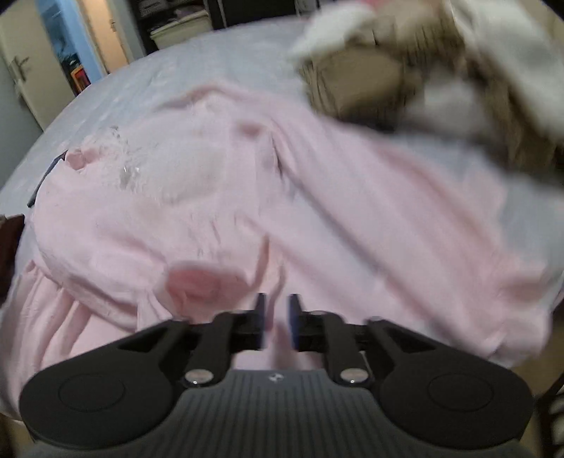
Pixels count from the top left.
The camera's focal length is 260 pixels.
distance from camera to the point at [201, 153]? around 302 mm
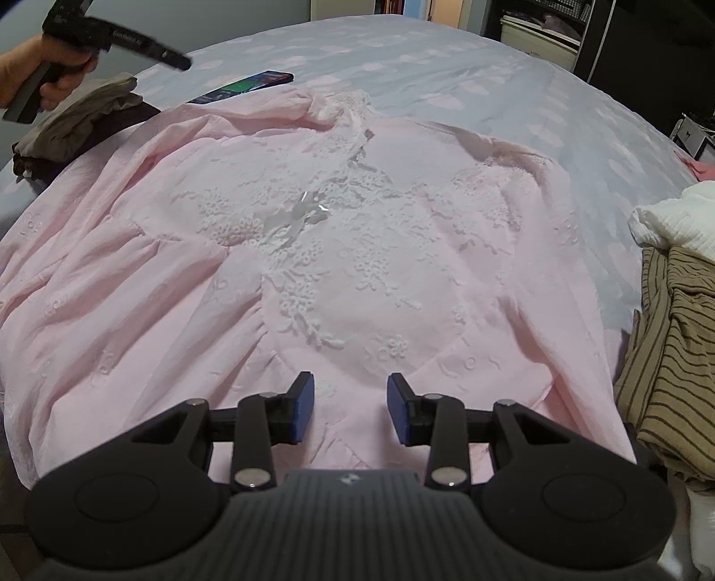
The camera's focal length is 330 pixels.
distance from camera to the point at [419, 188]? around 296 mm
